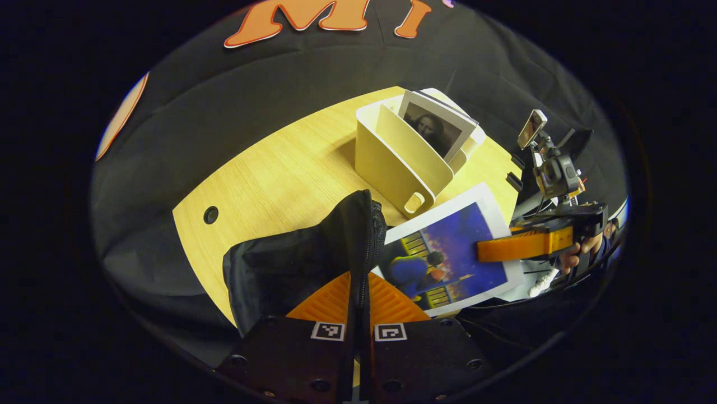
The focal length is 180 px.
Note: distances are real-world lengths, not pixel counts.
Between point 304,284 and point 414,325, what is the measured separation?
0.27 meters

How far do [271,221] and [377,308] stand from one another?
336 millimetres

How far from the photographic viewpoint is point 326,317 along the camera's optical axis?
0.249 feet

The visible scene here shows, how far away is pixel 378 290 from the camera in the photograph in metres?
0.10

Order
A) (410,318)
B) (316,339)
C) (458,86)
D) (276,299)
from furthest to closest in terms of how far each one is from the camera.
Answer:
1. (458,86)
2. (276,299)
3. (410,318)
4. (316,339)

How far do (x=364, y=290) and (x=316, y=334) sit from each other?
0.05 meters

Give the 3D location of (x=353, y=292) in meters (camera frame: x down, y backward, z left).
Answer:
(0.062, -0.102, 0.002)

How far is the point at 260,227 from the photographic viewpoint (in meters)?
0.35

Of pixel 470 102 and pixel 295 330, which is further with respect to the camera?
pixel 470 102

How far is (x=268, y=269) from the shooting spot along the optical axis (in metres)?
0.29

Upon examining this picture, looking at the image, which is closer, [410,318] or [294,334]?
[294,334]

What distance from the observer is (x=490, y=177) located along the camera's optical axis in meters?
0.47

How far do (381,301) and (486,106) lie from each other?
3.853 feet

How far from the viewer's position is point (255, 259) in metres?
0.29

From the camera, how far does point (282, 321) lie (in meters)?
0.06

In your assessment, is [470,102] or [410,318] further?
[470,102]

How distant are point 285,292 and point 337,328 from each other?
274mm

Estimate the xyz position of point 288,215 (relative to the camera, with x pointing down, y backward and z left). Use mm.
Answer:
(24, -364, 149)

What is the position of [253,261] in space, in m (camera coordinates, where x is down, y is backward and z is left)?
(0.122, -0.292, 0.203)

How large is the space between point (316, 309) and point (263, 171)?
427 mm

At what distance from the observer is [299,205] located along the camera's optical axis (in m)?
0.38

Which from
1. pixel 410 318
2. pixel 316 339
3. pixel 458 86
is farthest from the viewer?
pixel 458 86

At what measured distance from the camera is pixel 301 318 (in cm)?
7.2
